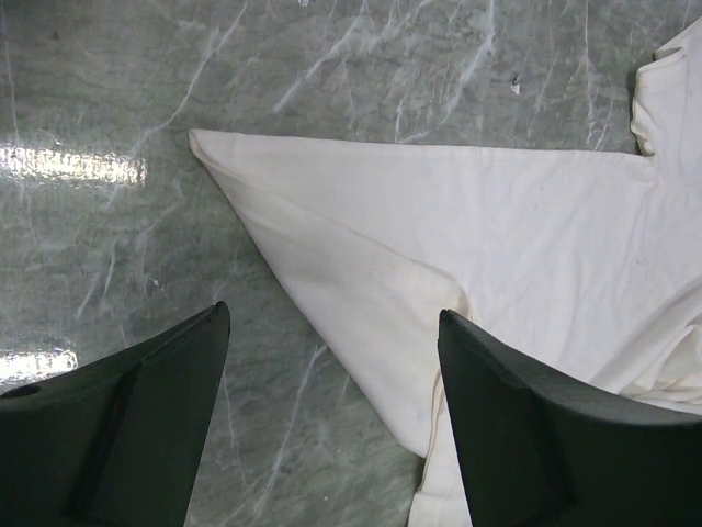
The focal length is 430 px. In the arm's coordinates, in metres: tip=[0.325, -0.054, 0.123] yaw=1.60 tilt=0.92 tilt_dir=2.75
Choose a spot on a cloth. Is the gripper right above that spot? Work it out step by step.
Cloth: pixel (564, 249)
Where the gripper would land: (249, 285)
Gap right in the picture ≈ 0.272 m
Gap up in the picture ≈ 0.019 m
Picture right, in the arm's axes = (cos(yaw), sin(yaw)) = (cos(1.60), sin(1.60)) = (-0.029, 1.000)
Picture up, in the arm's axes = (-sin(yaw), cos(yaw)) = (-1.000, -0.029)
Move = gap right × picture right + gap up × picture up = 0.272 × (-0.029, 1.000) + 0.019 × (-1.000, -0.029) = (-0.027, 0.271) m
New position = tip + move = (0.325, -0.054) + (-0.027, 0.271) = (0.298, 0.217) m
Distance to move = √((-0.027)² + 0.271²) = 0.272 m
Lined up (within 0.02 m)? 0.272 ≥ 0.02, so no
